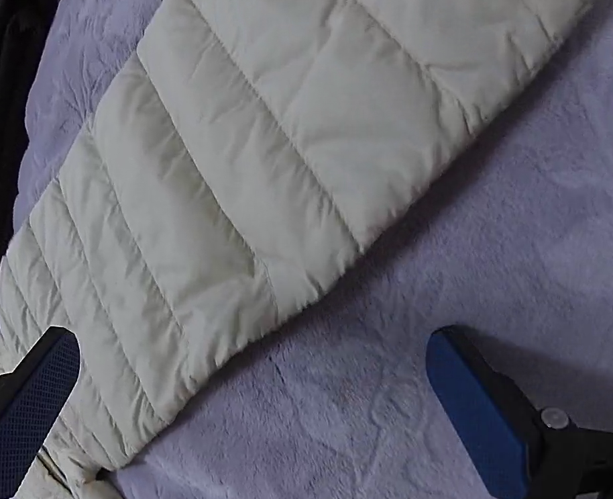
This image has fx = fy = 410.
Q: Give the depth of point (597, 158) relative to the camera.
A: 3.3 inches
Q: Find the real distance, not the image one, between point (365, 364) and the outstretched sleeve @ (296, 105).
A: 3.2 inches
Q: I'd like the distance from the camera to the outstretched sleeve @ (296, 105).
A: 4.2 inches
